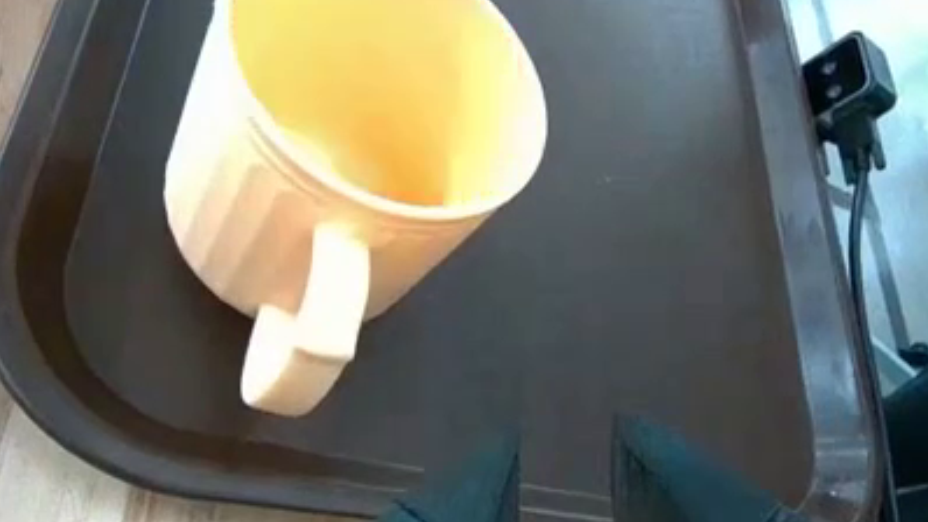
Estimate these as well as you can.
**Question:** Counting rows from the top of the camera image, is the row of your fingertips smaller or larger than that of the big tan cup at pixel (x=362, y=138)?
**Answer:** Larger

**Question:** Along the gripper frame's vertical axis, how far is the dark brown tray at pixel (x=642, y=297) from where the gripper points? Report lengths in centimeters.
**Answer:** 4.9 cm down

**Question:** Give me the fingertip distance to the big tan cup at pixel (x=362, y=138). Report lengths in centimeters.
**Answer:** Around 15.2 cm

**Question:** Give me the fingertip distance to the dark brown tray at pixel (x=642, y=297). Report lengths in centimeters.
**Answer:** Around 23.0 cm

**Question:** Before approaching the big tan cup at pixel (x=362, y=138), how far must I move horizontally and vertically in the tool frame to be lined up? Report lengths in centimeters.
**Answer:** 5.4 cm left and 2.8 cm up

